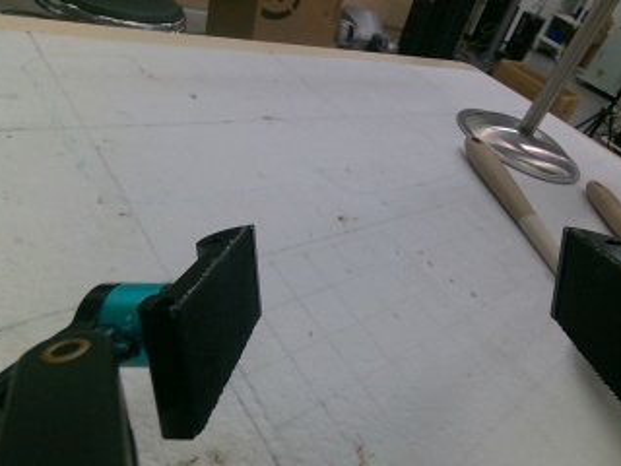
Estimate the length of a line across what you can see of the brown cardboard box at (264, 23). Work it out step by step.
Actual size: about 56.5 cm
Edge pixels: (208, 23), (336, 23)
Size in pixels = 336 - 208 = 128 px
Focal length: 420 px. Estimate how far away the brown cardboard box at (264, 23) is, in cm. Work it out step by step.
Distance from the camera = focal length * actual size / size in pixels = 420 * 56.5 / 128 = 185.4 cm
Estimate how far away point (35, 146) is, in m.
0.22
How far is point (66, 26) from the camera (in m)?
0.33
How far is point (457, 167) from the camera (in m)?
0.37
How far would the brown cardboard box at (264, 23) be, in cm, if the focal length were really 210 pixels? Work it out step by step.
Distance from the camera = focal length * actual size / size in pixels = 210 * 56.5 / 128 = 92.7 cm
